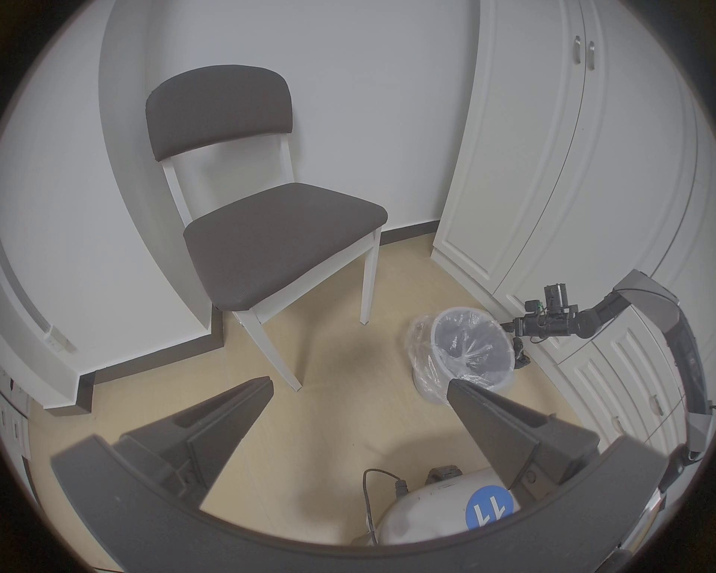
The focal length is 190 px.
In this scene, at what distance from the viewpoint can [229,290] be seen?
231 mm

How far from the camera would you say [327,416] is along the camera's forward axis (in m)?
0.492

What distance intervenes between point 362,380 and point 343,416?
0.410 ft

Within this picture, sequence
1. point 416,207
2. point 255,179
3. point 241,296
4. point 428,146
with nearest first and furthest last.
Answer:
point 241,296
point 255,179
point 428,146
point 416,207

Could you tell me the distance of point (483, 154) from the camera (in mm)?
555

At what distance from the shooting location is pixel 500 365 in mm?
399

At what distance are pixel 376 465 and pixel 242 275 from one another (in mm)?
553

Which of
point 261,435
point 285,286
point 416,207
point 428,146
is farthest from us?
point 416,207

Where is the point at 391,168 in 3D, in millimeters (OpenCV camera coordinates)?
(153, -550, 794)

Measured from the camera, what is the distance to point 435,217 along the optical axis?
1154mm

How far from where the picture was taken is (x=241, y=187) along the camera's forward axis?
56.6cm

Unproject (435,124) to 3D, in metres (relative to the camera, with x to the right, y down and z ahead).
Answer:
(0.368, -0.779, 0.708)

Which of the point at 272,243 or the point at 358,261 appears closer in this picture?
the point at 272,243

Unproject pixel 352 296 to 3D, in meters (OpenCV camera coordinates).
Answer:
(-0.021, 0.036, 0.818)

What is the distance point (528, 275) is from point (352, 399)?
0.742 m

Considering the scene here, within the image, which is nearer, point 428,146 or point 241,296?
point 241,296

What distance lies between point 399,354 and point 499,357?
0.319 metres

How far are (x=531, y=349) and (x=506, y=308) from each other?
8.24 inches

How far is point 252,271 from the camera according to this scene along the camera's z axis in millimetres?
254

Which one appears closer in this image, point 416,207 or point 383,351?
point 383,351

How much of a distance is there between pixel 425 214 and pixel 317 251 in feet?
3.336

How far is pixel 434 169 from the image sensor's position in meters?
0.896

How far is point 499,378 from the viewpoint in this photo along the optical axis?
1.152 feet
